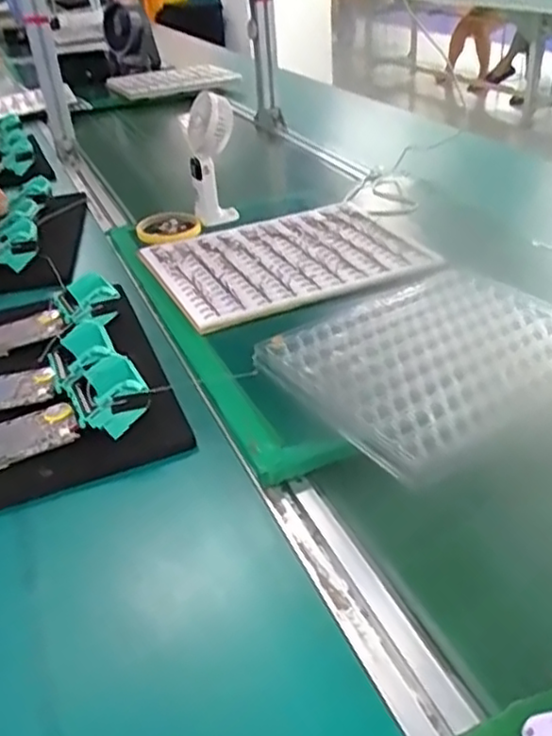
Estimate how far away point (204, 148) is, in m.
0.94
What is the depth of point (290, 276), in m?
0.87
